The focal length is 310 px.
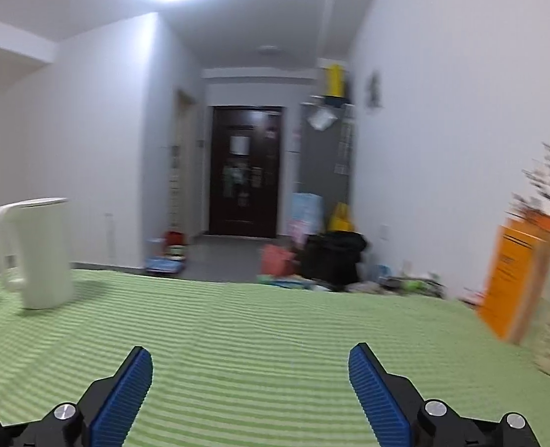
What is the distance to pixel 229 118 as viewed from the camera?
181.72 inches

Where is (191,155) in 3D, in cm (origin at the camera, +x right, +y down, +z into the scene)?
(-115.4, -97.0, 412.4)

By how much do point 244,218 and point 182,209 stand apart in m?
1.18

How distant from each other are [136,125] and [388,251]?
2360 mm

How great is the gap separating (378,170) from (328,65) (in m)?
2.07

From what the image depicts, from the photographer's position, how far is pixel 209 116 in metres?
4.62

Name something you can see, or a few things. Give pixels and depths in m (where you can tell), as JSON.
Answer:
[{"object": "green striped cloth", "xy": [244, 335], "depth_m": 0.450}, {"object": "orange box", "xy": [517, 280]}, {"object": "white kettle", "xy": [35, 253], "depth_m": 0.438}]

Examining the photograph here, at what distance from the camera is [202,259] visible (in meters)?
3.43

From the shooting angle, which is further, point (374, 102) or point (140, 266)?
point (140, 266)

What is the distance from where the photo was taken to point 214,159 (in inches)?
185.53

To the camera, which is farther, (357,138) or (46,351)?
(357,138)

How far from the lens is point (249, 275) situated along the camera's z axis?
3004 millimetres

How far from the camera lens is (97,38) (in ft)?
7.94

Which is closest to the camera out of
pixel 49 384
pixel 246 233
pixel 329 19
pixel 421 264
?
pixel 49 384

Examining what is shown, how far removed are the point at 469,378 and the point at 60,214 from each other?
2.478 ft

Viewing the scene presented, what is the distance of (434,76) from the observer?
109.3 centimetres

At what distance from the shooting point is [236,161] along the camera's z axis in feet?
15.43

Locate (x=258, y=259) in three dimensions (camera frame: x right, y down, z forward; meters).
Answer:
(-0.199, 0.426, 3.595)
